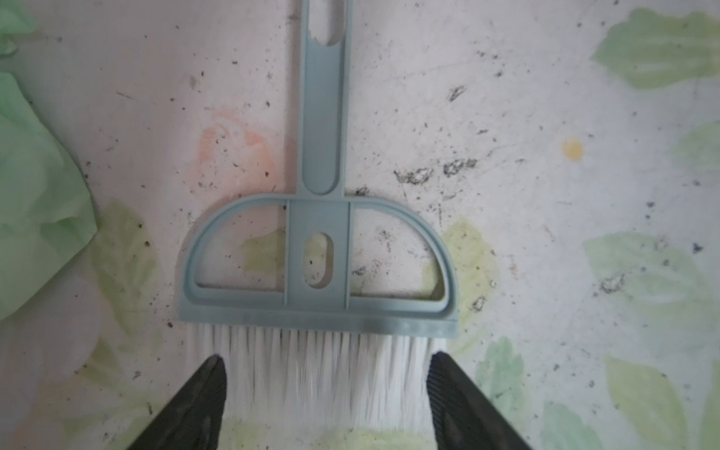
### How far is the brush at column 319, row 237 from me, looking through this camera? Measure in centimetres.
12.5 centimetres or so.

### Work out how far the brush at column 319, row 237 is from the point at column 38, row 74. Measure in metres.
That's roughly 0.131 metres.

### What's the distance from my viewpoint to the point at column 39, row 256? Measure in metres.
That's 0.113 metres.

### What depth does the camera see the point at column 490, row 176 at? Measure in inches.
It's 5.0 inches away.

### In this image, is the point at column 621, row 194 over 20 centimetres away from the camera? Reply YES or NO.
NO

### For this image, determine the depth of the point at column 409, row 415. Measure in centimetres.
13.8 centimetres.

